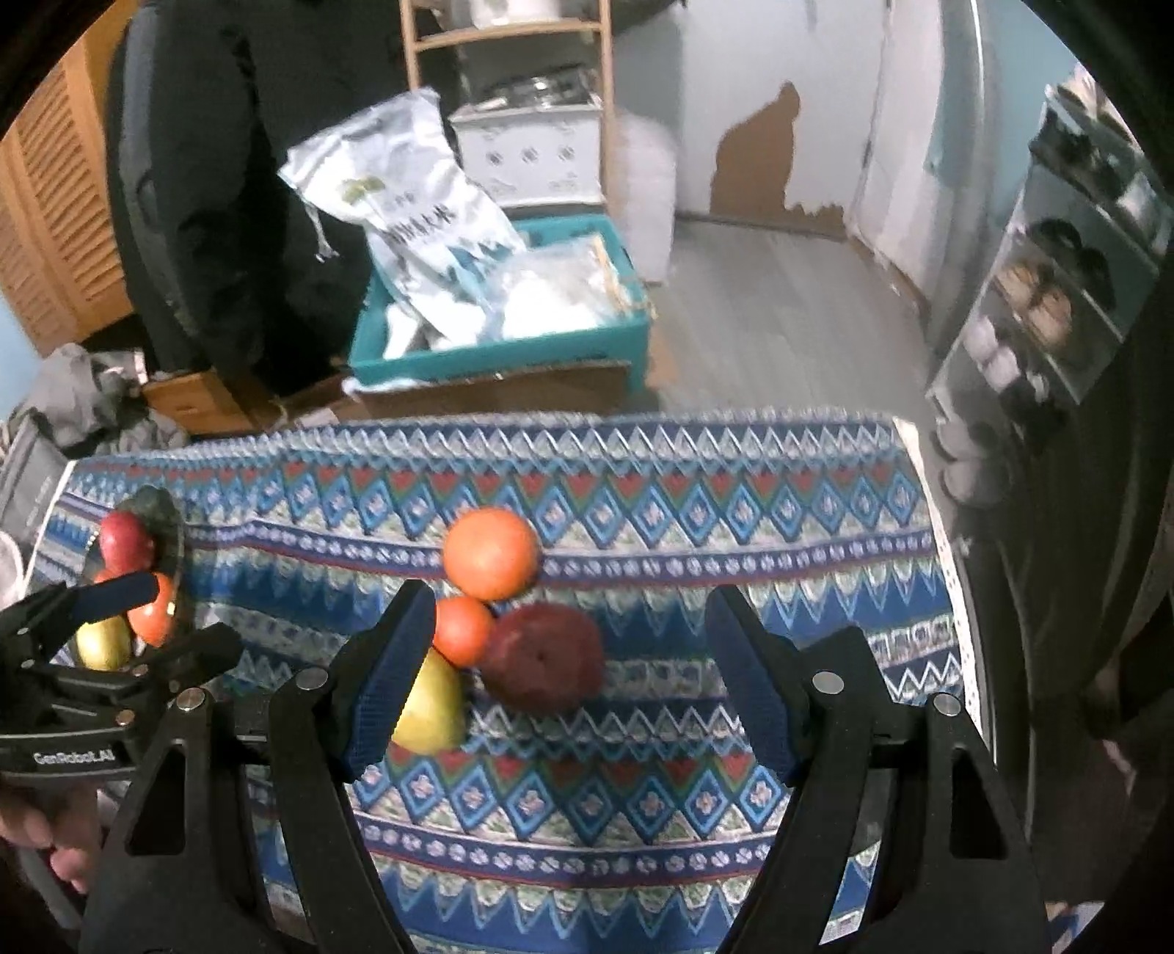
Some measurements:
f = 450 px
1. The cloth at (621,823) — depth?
21.1 centimetres
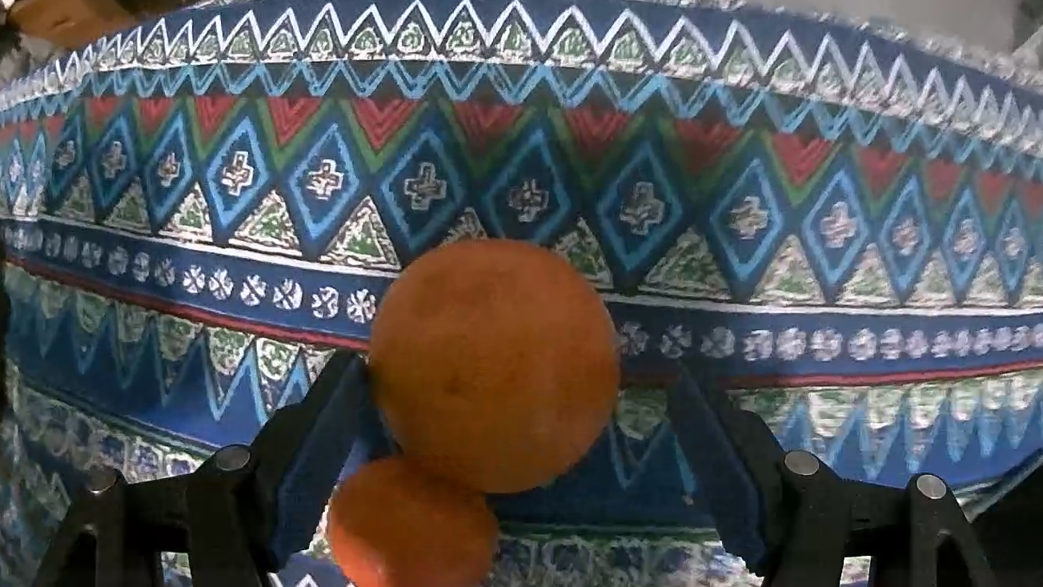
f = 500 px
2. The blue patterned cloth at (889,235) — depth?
14.4 centimetres
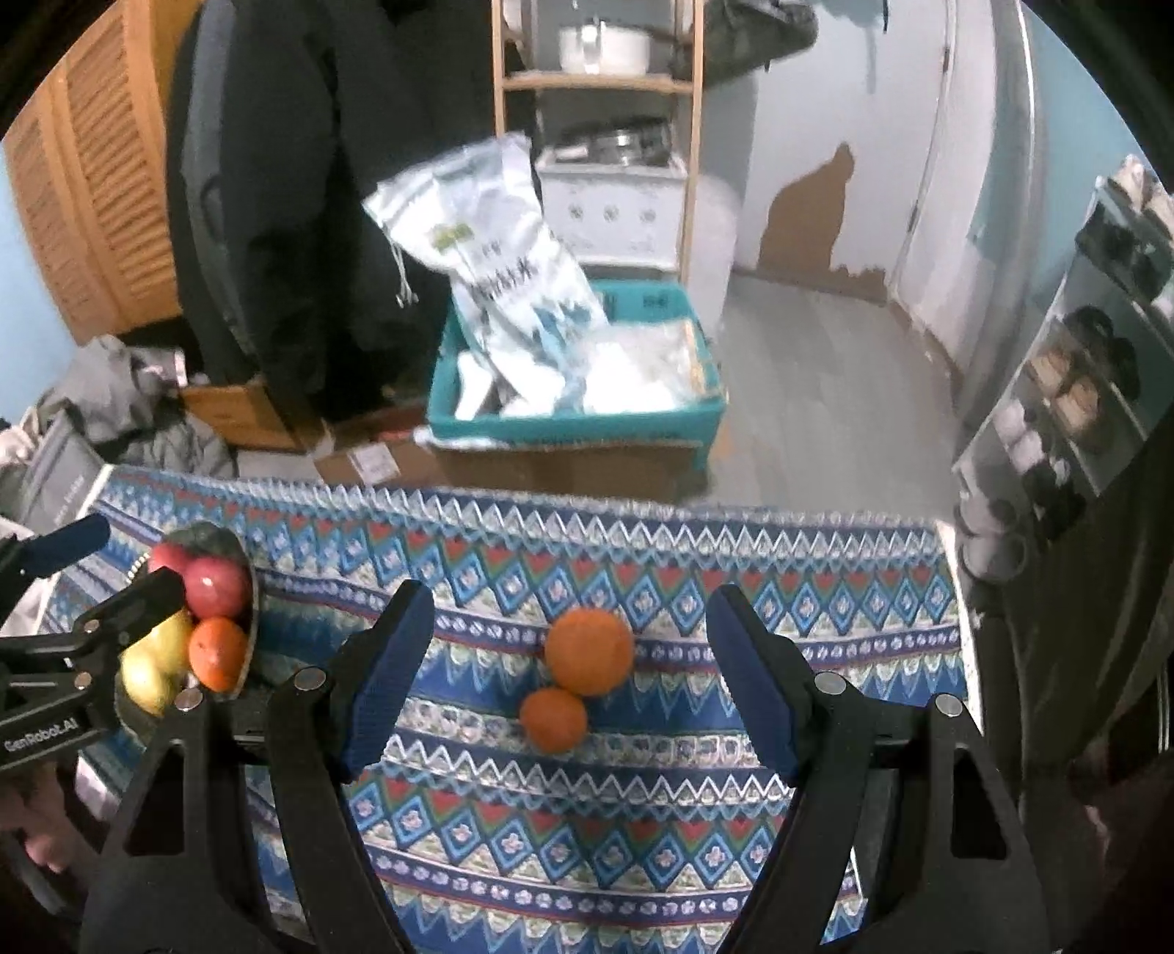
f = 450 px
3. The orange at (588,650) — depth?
28.7 centimetres
